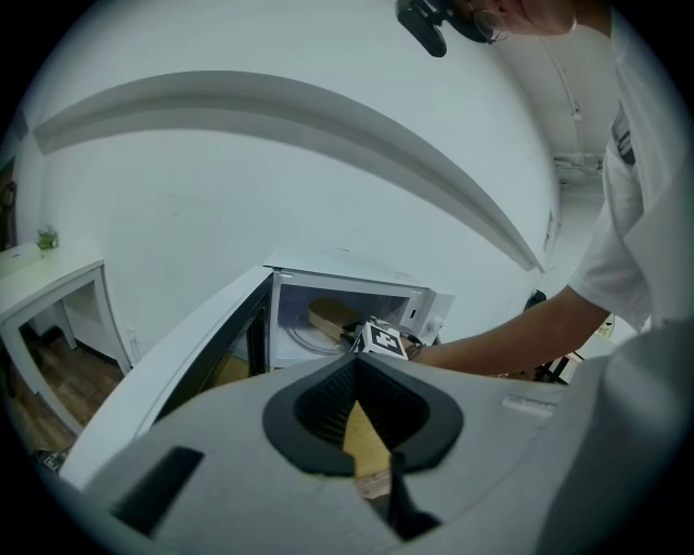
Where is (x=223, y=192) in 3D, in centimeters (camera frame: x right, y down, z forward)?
(-46.5, -30.7, 47.1)

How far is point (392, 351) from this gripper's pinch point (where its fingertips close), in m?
0.113

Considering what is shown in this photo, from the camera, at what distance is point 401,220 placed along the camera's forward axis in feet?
2.396

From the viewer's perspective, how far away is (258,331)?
0.739 ft

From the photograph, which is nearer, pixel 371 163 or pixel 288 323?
pixel 288 323

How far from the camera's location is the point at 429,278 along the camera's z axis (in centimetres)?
89.2

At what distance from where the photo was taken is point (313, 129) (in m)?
0.502

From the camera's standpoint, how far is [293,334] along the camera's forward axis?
398 mm

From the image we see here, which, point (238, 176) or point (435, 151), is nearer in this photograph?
point (238, 176)

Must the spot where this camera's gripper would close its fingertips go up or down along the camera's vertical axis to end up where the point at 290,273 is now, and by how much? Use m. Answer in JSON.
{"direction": "up", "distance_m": 0.057}

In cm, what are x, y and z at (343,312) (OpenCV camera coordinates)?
(-2.2, 10.7, 46.7)

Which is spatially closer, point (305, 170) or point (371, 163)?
point (305, 170)

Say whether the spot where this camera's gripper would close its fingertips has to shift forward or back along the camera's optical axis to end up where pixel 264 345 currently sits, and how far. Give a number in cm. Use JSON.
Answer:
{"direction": "forward", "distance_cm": 13.2}

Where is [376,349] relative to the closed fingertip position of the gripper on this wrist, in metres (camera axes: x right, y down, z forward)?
(0.025, 0.041, 0.087)

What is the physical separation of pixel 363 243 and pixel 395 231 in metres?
0.168

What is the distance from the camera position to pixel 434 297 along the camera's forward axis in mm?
353

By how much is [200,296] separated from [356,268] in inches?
26.27

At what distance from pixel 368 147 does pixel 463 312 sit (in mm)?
1309

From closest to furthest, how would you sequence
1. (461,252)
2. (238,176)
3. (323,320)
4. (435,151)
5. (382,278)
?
(382,278) < (323,320) < (238,176) < (435,151) < (461,252)

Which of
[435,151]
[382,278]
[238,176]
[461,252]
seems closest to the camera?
[382,278]

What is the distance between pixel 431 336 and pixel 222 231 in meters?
0.773

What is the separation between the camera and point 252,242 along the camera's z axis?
556mm

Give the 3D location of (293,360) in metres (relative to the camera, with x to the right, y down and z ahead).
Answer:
(-0.129, 0.190, 0.332)

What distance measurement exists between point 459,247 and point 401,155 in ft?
2.115

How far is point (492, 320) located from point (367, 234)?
180.6 centimetres

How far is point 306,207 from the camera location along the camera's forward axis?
23.11 inches

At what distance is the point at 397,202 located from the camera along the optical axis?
0.696 m
